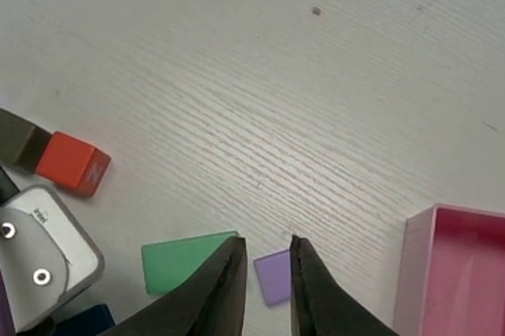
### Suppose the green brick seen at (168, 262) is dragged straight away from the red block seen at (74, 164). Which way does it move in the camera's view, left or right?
right

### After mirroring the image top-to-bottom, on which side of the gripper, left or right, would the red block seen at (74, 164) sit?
left

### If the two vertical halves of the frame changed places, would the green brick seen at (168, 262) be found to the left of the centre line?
no

